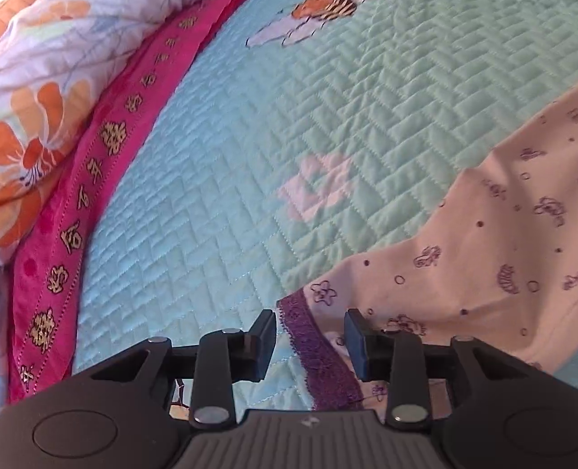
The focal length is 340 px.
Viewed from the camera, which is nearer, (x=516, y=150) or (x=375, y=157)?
(x=516, y=150)

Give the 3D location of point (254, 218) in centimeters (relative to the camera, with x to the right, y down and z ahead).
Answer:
(-2.2, -1.0, 21.1)

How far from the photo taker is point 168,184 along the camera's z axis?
278mm

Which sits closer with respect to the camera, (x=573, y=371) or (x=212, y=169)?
(x=573, y=371)

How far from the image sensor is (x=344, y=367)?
13.2 centimetres

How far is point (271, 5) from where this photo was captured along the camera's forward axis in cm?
39.6

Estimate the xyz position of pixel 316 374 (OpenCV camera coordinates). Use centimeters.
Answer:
(1.2, 6.1, 13.6)

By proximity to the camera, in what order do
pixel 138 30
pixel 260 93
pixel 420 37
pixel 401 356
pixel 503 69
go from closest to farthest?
pixel 401 356 < pixel 503 69 < pixel 420 37 < pixel 260 93 < pixel 138 30

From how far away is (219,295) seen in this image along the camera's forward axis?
194 mm

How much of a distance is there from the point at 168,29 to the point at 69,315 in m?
0.411

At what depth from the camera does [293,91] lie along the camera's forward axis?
0.260 m

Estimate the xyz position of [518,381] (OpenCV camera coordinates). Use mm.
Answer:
(53, 35, 59)

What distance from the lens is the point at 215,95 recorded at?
0.314m

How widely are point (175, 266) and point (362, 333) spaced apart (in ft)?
0.527

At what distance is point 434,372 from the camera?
8.3 centimetres

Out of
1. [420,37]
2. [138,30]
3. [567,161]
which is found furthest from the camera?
[138,30]

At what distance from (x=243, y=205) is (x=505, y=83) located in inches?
7.65

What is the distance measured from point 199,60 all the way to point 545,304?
44.9 cm

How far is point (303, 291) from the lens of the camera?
0.154m

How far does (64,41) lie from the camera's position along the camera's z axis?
265 mm

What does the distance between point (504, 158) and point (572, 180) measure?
0.039 metres

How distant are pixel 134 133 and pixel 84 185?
0.087 meters

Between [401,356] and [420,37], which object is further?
[420,37]
